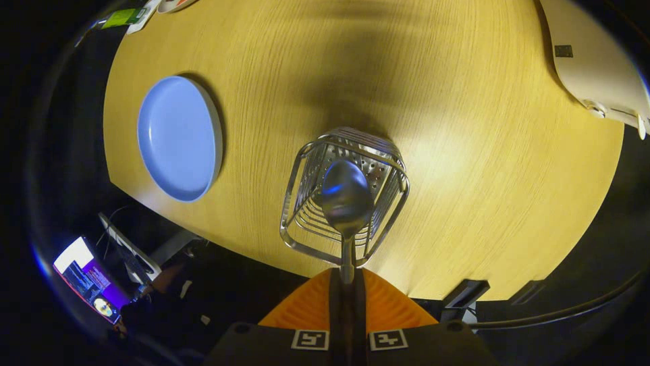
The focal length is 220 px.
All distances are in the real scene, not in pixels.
the spot at pixel [393, 67] → the spot at pixel [426, 268] length	28.6 cm.
the spot at pixel [455, 116] distance to camera	18.0 cm.
farther from lens, the spot at pixel [159, 179] or the spot at pixel [423, 175]	The spot at pixel [159, 179].
the spot at pixel [318, 84] distance to camera	21.1 cm.
the spot at pixel [393, 67] camera depth	18.2 cm.
d(the spot at pixel [455, 116], the spot at pixel [462, 159])	5.1 cm.
